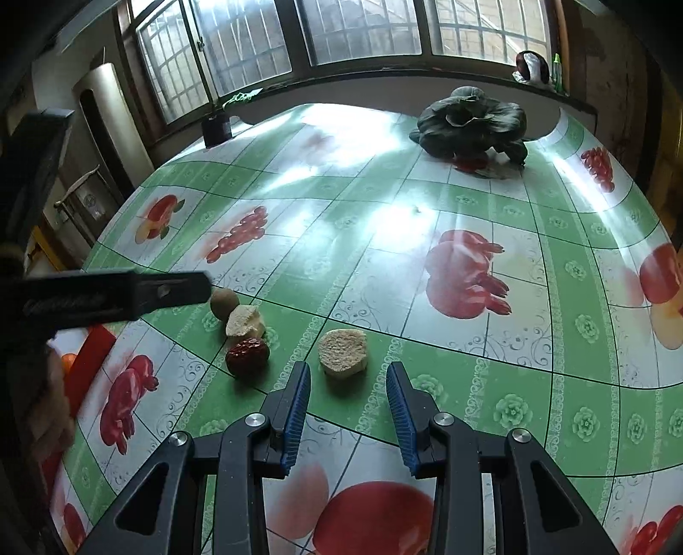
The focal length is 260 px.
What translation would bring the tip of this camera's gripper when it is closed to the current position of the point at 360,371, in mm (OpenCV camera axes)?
(8, 0, 11)

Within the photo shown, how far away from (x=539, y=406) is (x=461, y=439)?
0.08 meters

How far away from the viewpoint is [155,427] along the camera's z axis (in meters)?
0.13

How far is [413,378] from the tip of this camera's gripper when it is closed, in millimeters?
35

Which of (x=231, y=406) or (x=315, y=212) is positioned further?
(x=315, y=212)

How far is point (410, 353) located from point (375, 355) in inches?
0.78

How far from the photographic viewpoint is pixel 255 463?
0.217 feet

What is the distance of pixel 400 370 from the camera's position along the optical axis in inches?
4.31

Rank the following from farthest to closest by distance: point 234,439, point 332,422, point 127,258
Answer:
point 127,258 → point 332,422 → point 234,439

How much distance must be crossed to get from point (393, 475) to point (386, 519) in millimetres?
23

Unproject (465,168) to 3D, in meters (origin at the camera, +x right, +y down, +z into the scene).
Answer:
(0.152, -0.167, 0.270)

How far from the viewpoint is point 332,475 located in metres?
0.11

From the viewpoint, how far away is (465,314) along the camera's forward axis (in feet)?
0.49

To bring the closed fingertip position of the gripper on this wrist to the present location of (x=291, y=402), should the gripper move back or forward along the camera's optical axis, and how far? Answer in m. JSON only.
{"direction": "back", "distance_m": 0.037}

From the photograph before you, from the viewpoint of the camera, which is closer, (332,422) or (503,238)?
(332,422)

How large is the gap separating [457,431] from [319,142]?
16.18 inches

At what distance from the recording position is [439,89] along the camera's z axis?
76.3cm

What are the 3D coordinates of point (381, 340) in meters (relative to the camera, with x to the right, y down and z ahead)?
(0.022, 0.021, 0.149)

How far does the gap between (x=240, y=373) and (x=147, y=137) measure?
7.312 feet

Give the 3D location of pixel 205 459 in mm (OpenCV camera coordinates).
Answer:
(-43, 49, 63)

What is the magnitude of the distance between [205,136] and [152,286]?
462mm

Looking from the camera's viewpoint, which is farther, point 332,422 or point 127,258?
point 127,258

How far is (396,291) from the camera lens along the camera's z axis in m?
0.17

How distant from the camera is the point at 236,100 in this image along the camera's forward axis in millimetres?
999

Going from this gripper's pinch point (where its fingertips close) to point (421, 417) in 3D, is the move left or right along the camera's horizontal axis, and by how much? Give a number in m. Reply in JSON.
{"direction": "right", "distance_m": 0.025}

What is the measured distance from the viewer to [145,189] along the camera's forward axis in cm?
34.7

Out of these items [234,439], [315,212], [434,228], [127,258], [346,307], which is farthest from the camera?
[127,258]
